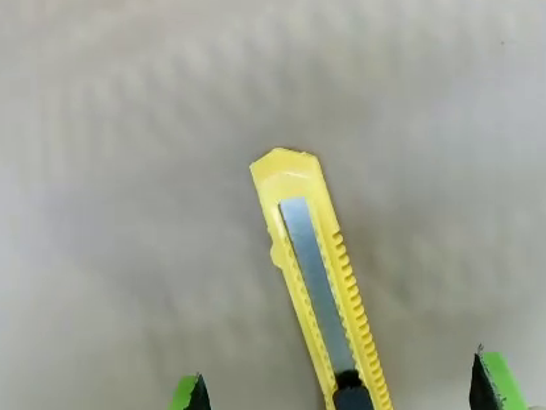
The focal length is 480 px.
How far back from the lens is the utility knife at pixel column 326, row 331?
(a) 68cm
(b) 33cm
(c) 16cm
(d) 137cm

(c)

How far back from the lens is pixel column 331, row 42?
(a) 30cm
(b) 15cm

(b)

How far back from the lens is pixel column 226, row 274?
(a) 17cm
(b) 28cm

(a)

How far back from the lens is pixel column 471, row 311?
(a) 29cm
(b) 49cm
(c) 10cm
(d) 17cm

(d)

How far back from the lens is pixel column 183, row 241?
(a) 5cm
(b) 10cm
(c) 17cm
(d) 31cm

(c)

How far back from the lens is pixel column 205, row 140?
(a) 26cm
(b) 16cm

(b)

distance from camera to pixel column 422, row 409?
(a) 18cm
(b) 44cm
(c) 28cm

(a)

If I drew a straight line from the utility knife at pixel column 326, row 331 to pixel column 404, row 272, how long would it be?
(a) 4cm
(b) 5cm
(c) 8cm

(a)

